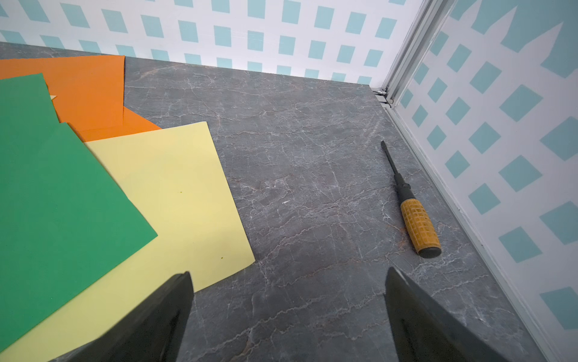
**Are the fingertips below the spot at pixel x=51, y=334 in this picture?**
no

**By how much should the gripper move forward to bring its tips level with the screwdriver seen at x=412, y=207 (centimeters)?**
approximately 12.2 cm

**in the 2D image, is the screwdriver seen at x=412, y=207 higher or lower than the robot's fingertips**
higher

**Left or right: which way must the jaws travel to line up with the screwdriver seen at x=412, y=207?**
right

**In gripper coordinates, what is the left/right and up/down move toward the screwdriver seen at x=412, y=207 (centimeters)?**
13.9 cm to the right; 3.9 cm down

